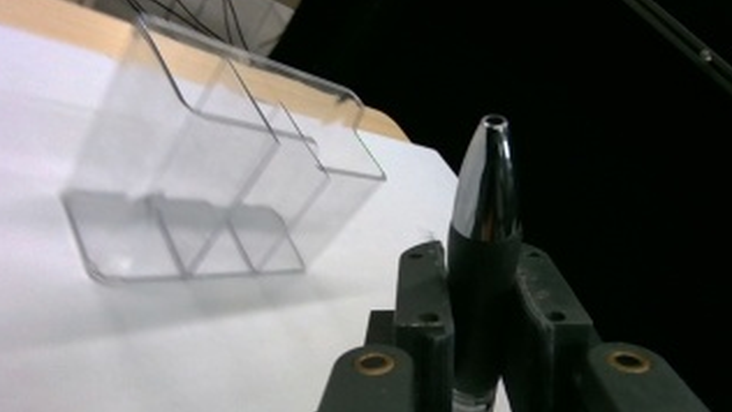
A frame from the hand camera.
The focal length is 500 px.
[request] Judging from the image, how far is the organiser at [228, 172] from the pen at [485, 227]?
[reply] Roughly 16.2 cm.
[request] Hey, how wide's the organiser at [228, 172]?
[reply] Roughly 13.0 cm.
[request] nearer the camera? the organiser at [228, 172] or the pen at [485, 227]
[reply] The pen.
